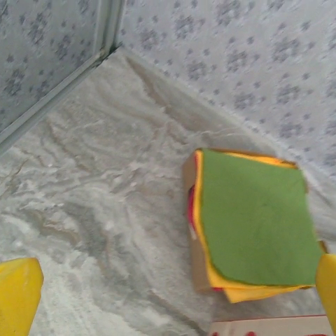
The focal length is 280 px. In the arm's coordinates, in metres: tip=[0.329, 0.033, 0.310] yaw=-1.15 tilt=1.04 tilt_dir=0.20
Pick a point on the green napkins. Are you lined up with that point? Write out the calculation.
Green napkins: pixel (254, 218)
Where the gripper would land, going straight down: (90, 318)
Offset right in the image ≈ 0.210 m
Offset up in the image ≈ 0.135 m
Image right, in the arm's axes = (cos(yaw), sin(yaw)) = (cos(-1.15), sin(-1.15)) = (0.408, -0.913)
Image up, in the arm's axes = (-sin(yaw), cos(yaw)) = (0.913, 0.408)
Move = offset right × image right + offset up × image up = 0.210 × (0.408, -0.913) + 0.135 × (0.913, 0.408) = (0.209, -0.137) m
Target = tip + move = (0.329, 0.033) + (0.209, -0.137) = (0.538, -0.104) m
Distance to move = √(0.209² + (-0.137)²) = 0.250 m
Lined up (within 0.02 m)? 0.250 ≥ 0.02, so no
